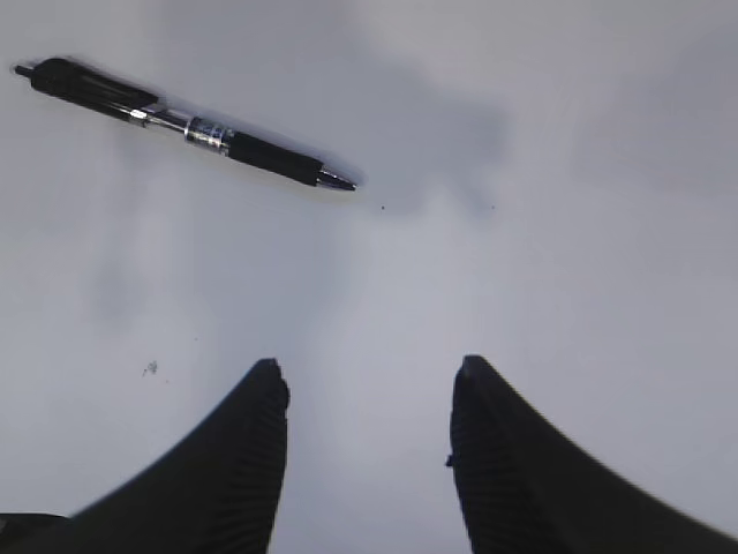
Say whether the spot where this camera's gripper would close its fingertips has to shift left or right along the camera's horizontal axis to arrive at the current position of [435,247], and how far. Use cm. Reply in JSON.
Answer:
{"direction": "right", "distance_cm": 2.9}

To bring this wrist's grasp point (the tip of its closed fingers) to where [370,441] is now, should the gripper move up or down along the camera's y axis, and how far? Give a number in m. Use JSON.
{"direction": "down", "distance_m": 0.061}

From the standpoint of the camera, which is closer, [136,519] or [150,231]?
[136,519]

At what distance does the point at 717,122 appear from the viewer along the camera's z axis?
9.30 inches

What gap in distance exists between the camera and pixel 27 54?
0.786 ft

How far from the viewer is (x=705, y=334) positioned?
25.1 centimetres

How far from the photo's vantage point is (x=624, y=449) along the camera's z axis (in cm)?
26.1

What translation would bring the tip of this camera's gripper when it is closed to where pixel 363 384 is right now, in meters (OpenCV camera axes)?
(-0.002, 0.033, 0.138)

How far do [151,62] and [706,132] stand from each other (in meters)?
0.233

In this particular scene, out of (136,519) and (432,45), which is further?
(432,45)

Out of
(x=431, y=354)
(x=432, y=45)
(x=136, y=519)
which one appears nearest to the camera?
(x=136, y=519)

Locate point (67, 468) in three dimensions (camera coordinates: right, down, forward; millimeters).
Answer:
(-144, 100, 271)

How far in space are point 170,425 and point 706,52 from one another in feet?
0.928

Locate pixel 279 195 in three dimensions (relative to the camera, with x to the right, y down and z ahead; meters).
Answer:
(-0.040, -0.026, 0.246)

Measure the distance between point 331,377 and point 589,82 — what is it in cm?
16.9

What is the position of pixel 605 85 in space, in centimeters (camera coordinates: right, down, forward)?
(9.7, -7.0, 23.5)

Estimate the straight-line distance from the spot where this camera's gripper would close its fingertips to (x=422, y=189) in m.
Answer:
0.136

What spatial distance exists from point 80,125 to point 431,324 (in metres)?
0.175

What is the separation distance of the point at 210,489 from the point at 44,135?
0.740 feet

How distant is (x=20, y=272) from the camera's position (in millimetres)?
255

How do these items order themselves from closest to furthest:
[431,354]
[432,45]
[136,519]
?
[136,519] < [432,45] < [431,354]

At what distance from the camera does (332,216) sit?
24.7 cm

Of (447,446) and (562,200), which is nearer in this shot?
(562,200)

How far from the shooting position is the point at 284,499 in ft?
0.886

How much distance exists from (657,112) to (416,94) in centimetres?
10.0

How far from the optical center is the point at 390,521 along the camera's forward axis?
0.888 ft

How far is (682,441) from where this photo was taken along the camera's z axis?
0.852 ft
